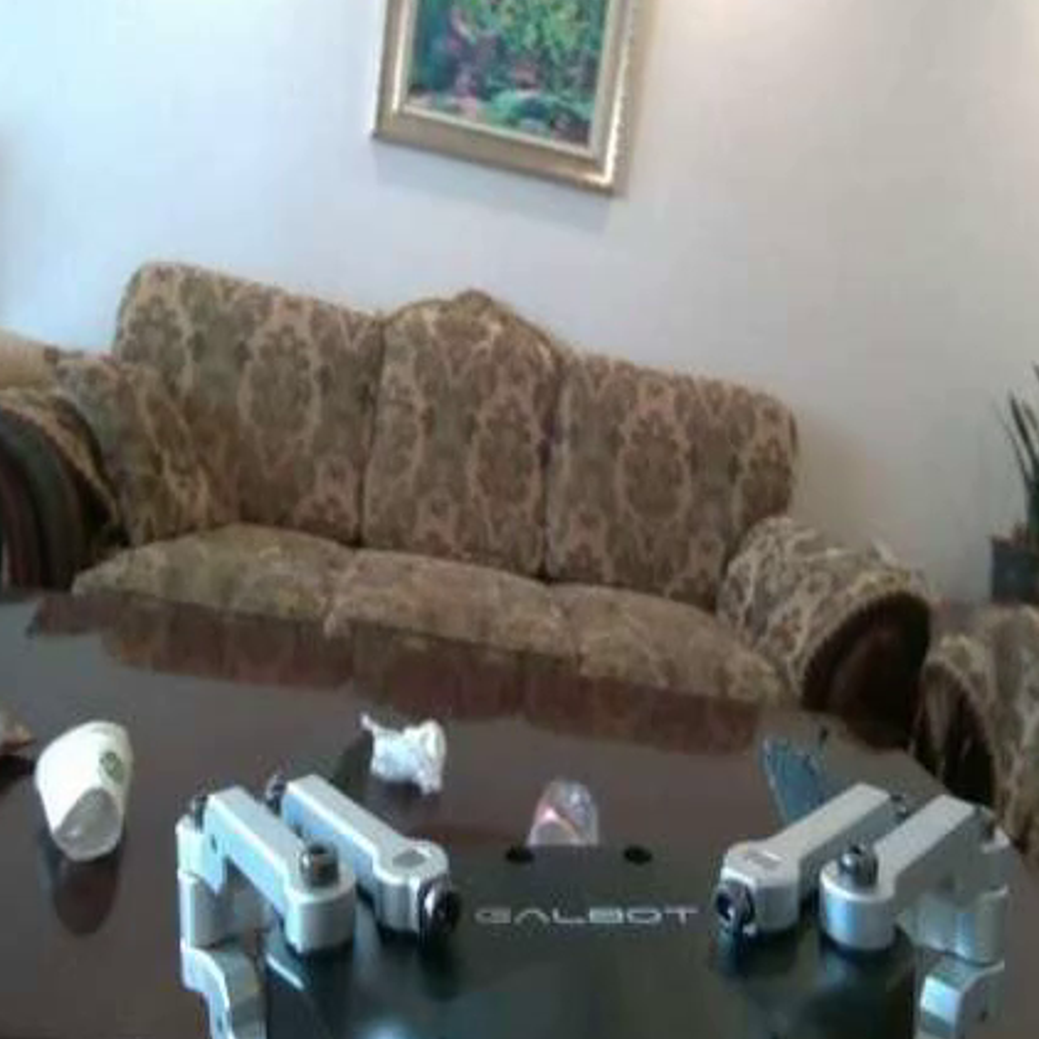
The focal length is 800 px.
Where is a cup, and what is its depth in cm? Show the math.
Position in the image: (87, 783)
Edges: (38, 792), (129, 792)
Apparent size = 129 - 38 = 91 px
Physical size ≈ 8.3 cm
Distance from the camera = focal length · physical size / apparent size = 800 · 8.3 / 91 = 73.0 cm
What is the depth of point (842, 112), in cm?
276.6
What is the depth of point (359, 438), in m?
2.383
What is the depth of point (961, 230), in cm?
284.2
